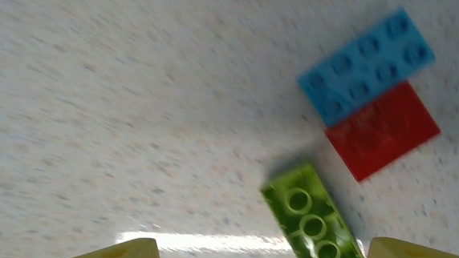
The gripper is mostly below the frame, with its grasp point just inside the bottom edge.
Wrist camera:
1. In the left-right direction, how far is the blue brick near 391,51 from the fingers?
6.5 centimetres to the right
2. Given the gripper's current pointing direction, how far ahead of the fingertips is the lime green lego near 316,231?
6.1 centimetres
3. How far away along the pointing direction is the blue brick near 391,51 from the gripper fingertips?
9.2 centimetres
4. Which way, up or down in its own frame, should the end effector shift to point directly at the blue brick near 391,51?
up
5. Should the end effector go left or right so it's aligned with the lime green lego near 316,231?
right
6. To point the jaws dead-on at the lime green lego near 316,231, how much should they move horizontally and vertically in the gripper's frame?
3.0 centimetres to the right; 4.8 centimetres down
